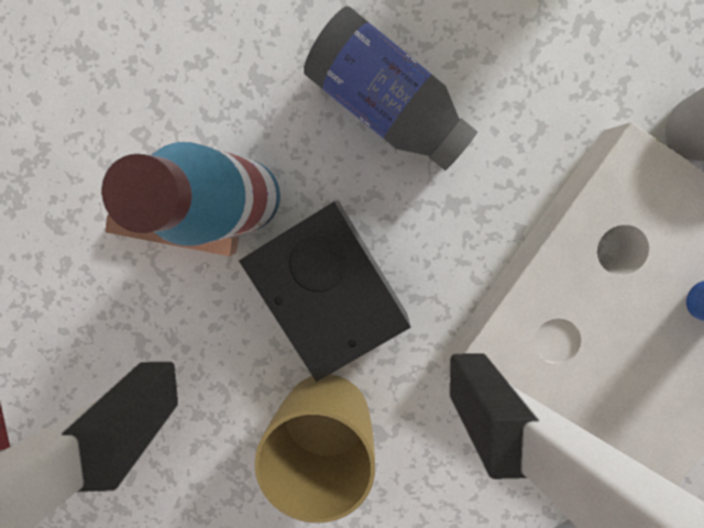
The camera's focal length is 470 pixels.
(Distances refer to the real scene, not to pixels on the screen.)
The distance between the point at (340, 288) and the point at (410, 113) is 11.1 cm.
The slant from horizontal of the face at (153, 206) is 0 deg.
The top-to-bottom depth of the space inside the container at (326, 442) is 6.3 cm.
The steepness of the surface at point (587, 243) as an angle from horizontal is 0 deg.
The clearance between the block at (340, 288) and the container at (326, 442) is 0.6 cm.
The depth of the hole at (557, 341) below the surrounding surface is 0.5 cm.
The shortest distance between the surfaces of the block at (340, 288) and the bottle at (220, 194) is 1.2 cm.
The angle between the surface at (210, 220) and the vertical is 22 deg.
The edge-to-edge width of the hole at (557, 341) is 2.9 cm.
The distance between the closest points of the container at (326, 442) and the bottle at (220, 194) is 10.7 cm.
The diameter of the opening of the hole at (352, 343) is 0.5 cm.
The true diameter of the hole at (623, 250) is 3.1 cm.
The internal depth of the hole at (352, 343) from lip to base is 0.3 cm.
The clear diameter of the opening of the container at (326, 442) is 6.6 cm.
